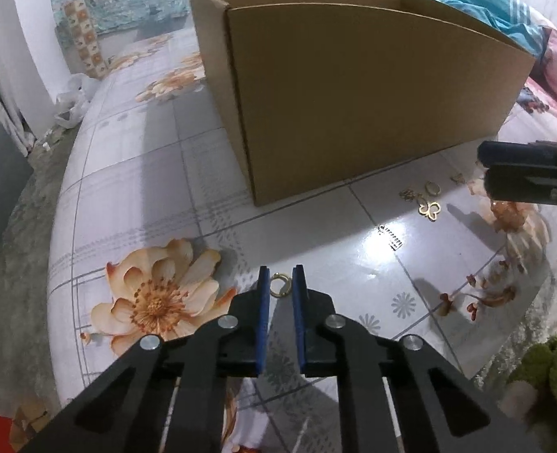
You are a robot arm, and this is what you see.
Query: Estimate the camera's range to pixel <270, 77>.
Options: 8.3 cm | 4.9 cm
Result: 8.3 cm
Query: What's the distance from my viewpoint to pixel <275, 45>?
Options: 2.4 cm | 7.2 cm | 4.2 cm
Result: 7.2 cm
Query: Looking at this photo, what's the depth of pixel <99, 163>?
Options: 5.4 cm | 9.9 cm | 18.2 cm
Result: 18.2 cm
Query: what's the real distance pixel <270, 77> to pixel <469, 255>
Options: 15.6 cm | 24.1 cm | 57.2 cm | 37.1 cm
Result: 15.6 cm
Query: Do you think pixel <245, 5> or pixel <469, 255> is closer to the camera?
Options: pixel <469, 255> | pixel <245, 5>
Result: pixel <469, 255>
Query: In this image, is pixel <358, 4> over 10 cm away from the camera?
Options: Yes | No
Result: Yes
